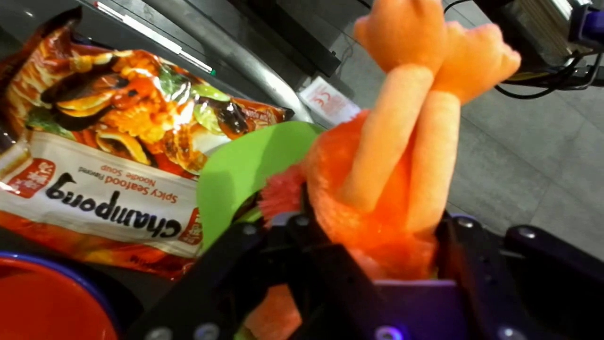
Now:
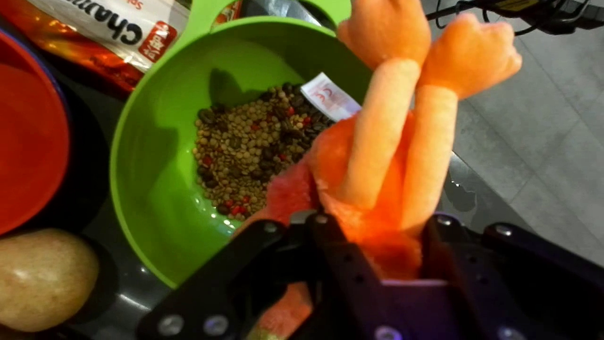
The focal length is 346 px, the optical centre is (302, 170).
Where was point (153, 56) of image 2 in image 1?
[193, 241]
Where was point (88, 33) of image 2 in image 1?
[126, 239]
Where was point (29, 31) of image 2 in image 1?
[69, 251]
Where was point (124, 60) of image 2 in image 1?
[165, 252]
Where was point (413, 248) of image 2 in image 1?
moved
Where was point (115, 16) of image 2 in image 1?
[153, 218]
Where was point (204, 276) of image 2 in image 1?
on the gripper
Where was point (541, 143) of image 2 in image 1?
[552, 150]
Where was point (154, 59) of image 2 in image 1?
[193, 243]
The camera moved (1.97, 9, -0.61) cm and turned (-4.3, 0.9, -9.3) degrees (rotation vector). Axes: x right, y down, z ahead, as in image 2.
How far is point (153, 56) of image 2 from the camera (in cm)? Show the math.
In image 1: (193, 241)
Lens distortion: small
Corrected for the turn = (193, 241) rotated by (4.3, -0.9, 9.3) degrees = (180, 196)
Shift in y = 196 - 56 = 140 px
Pixels from centre = 196 - 170 = 26 px
Depth = (focal length * move down - pixels from centre * move ahead) / shift = (346 * 9 - 26 * (-0.61)) / 140 = (3114 - (-15.86)) / 140 = 3129.86 / 140 = 22.4 cm
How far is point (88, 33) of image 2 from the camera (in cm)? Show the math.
In image 1: (126, 239)
Lens distortion: small
Corrected for the turn = (126, 239) rotated by (4.3, -0.9, 9.3) degrees = (114, 183)
Shift in y = 183 - 33 = 150 px
Pixels from centre = 183 - 170 = 13 px
Depth = (focal length * move down - pixels from centre * move ahead) / shift = (346 * 9 - 13 * (-0.61)) / 150 = (3114 - (-7.93)) / 150 = 3121.93 / 150 = 20.8 cm
